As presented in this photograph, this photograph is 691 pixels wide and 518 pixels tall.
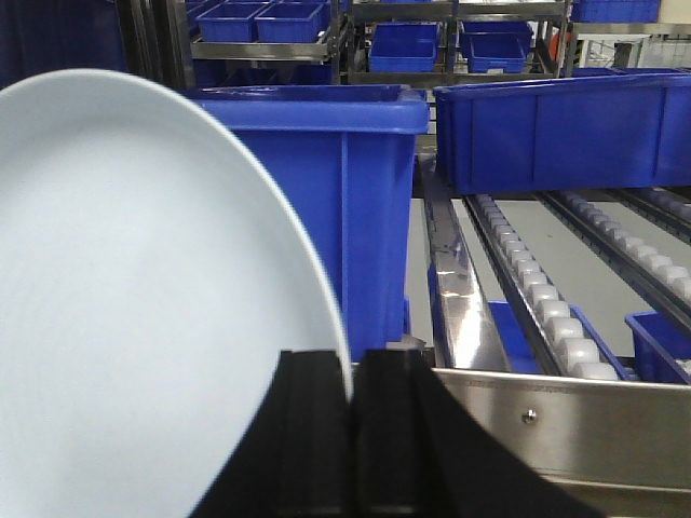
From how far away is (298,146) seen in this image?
0.962ft

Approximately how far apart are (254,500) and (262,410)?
0.022 metres

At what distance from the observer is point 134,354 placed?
0.515ft

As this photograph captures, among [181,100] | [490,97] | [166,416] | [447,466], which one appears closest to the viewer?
[447,466]

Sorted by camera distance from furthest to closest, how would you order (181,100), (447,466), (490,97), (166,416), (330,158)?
(490,97) > (330,158) > (166,416) > (181,100) > (447,466)

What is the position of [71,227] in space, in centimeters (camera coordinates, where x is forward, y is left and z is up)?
(15.5, 7.9, 0.4)

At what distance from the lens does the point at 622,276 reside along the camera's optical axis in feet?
2.096

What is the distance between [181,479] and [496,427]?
0.745 feet

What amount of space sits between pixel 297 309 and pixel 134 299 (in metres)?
0.050

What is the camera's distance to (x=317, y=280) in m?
0.129

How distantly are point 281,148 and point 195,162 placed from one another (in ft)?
0.526

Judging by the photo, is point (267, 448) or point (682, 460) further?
point (682, 460)

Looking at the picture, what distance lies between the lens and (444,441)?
8.0cm

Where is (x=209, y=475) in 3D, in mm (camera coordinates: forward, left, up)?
(156, 39, -68)

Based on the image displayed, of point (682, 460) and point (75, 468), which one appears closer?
point (75, 468)

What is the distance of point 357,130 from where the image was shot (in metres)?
0.275

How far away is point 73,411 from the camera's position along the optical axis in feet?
0.541

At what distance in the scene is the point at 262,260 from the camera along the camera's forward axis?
0.141 meters

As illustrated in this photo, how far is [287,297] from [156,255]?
4.0 cm

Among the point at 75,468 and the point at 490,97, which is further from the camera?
the point at 490,97

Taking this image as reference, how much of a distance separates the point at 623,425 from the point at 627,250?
14.92 inches

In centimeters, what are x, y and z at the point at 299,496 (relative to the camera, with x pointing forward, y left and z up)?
(7.3, 0.6, -3.5)

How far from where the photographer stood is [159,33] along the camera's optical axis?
88.7cm
